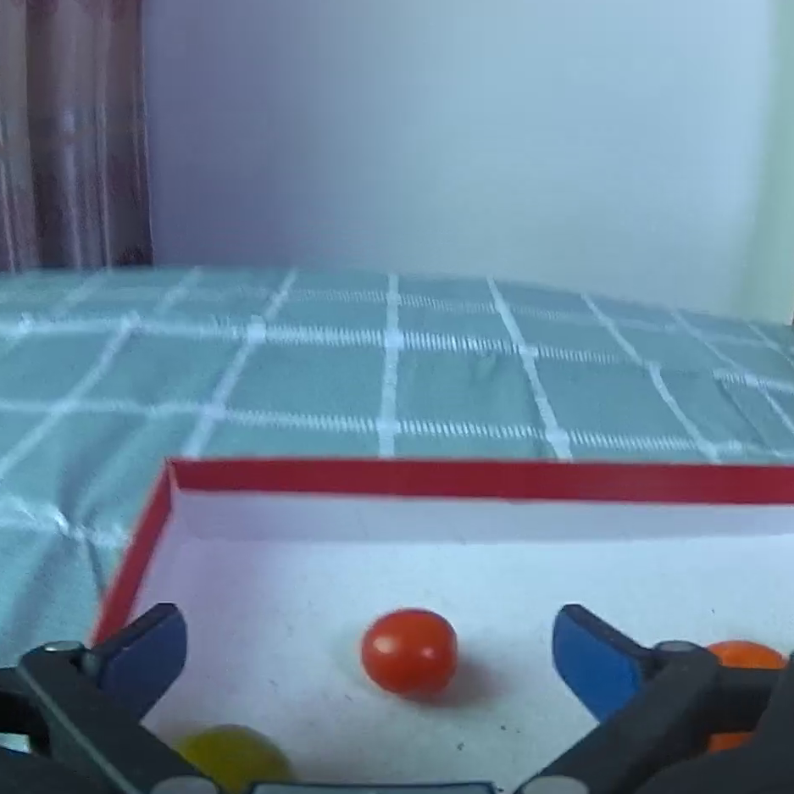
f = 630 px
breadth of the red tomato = 1.1 inches.
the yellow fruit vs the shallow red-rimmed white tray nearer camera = The yellow fruit.
